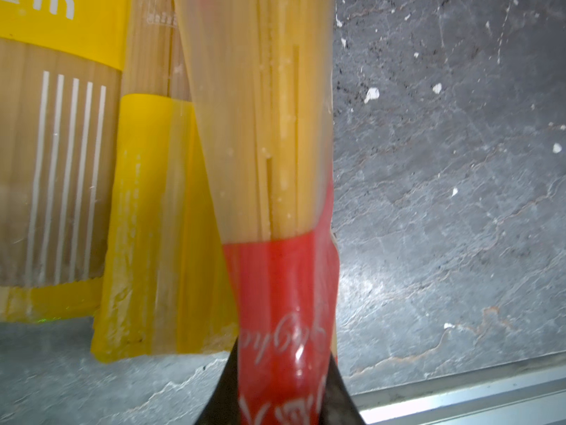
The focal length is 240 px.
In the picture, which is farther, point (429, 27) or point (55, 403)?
point (429, 27)

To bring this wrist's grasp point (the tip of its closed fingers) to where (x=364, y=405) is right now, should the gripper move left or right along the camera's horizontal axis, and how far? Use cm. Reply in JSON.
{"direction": "right", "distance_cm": 5.7}

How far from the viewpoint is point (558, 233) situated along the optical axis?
19.0cm

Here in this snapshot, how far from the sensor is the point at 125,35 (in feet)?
0.395

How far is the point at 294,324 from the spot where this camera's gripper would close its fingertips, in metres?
0.051

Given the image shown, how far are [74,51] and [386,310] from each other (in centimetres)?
23.1

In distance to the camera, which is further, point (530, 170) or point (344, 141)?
point (530, 170)

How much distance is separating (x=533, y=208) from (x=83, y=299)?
30.8 centimetres

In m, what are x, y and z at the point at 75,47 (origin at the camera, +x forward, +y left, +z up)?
(0.115, 0.104, 0.077)

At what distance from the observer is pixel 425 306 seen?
6.84 inches

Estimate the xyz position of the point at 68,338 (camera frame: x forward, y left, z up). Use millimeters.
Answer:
(141, 126, -69)

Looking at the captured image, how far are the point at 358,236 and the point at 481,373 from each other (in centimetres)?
13.8

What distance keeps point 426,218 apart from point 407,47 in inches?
4.53

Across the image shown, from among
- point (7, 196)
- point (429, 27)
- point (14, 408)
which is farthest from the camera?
point (429, 27)

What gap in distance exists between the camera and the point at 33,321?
0.115 meters

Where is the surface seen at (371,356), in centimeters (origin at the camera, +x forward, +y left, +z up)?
(16.8, -6.1, -9.3)

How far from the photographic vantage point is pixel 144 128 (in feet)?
0.382

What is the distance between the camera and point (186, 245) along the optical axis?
122 millimetres

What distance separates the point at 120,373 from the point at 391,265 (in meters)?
0.184

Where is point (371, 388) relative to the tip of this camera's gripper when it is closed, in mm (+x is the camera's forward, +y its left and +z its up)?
(72, -62, -67)

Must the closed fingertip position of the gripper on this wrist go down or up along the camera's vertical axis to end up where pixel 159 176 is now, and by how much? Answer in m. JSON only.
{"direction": "up", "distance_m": 0.064}

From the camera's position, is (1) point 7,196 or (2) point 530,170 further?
(2) point 530,170

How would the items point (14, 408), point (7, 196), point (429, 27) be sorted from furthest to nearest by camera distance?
point (429, 27)
point (14, 408)
point (7, 196)

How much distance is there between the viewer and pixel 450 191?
0.572ft

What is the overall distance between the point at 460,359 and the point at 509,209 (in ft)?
0.366

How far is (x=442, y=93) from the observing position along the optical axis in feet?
0.563

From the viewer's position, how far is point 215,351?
129 mm
